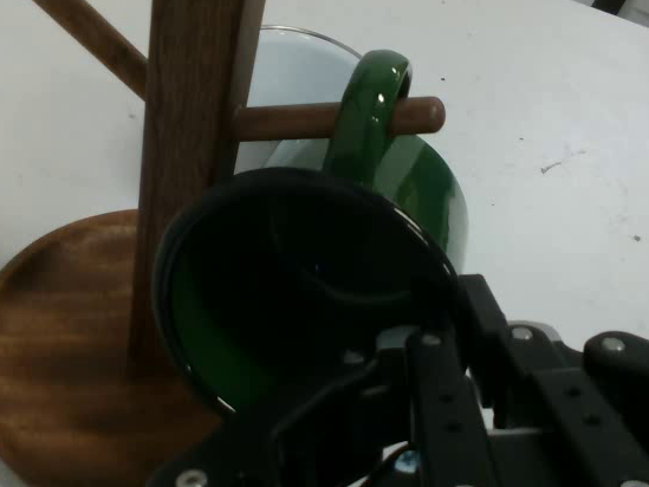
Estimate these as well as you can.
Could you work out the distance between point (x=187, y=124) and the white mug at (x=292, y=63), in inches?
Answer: 6.1 inches
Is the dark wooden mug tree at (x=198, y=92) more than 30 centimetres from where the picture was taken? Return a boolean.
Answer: false
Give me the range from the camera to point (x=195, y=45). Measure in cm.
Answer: 18.6 centimetres
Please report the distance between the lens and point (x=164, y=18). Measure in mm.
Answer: 183 millimetres
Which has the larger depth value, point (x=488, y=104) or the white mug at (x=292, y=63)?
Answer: point (x=488, y=104)
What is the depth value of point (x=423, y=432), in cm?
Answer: 11.1 centimetres
